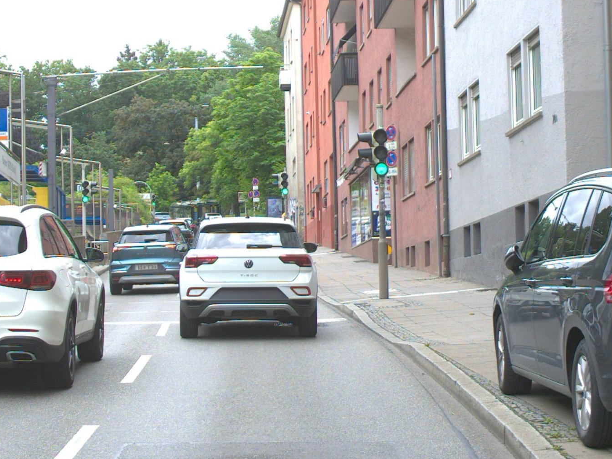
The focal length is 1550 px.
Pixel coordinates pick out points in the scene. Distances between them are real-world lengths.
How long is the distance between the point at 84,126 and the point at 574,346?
39913 mm

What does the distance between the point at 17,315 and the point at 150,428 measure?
1668 millimetres

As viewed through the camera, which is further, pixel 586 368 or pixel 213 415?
pixel 213 415

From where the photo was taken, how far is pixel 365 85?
1983 inches

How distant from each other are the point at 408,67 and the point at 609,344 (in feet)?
107

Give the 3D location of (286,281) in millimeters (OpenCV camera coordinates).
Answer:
(-240, 627, 18819)

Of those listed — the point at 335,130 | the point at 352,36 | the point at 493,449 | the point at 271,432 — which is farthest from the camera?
the point at 335,130

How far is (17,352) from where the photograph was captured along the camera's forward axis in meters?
12.3

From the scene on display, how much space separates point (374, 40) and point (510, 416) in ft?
128

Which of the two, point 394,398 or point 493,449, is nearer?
point 493,449

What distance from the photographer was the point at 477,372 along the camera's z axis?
1426cm

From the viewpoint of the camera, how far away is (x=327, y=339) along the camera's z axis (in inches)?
761

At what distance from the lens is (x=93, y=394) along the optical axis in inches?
536

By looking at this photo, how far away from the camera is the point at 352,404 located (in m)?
13.0

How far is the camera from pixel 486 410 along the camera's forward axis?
39.3 feet

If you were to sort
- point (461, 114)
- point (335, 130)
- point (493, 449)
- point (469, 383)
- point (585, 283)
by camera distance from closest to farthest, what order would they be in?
point (585, 283), point (493, 449), point (469, 383), point (461, 114), point (335, 130)

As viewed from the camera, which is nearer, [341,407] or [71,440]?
[71,440]

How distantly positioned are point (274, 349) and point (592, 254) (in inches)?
372

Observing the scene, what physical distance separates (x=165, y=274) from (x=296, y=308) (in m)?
15.3

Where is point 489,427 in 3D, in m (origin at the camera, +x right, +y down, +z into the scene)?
(1.37, 1.46, 11.60)

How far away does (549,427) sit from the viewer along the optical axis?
10481 millimetres

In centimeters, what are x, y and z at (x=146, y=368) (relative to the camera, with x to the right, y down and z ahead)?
(-166, 143, 1613)

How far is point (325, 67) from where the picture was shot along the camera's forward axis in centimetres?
7076
